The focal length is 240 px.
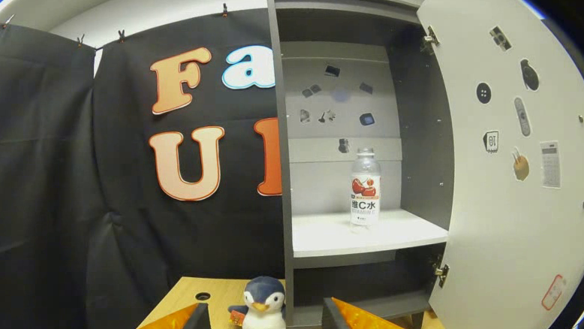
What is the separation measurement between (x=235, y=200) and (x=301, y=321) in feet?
1.860

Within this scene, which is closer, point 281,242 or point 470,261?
point 470,261

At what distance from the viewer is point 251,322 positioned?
1.561ft

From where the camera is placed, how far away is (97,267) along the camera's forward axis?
0.668 meters

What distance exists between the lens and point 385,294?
0.512 m

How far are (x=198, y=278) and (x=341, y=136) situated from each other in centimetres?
84.0

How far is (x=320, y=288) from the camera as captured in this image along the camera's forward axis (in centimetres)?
57.3

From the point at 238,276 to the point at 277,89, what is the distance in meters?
0.862

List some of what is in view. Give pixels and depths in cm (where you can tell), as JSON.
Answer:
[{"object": "bottle", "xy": [365, 188], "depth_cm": 48.2}, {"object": "cabinet", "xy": [361, 149]}, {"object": "toy penguin", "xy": [262, 312], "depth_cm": 47.5}]

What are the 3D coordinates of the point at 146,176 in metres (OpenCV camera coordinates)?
(-0.611, 0.041, 0.893)

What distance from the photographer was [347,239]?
46.2cm

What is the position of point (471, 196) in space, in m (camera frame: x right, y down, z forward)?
(0.345, 0.051, 0.364)

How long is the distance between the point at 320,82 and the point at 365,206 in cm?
45.5

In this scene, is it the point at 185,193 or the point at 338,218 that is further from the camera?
the point at 185,193

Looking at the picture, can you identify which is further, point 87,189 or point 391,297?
point 87,189

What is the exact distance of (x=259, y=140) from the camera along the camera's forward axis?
88.2 cm

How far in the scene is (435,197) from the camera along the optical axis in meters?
0.516

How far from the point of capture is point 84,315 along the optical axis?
49.9 cm
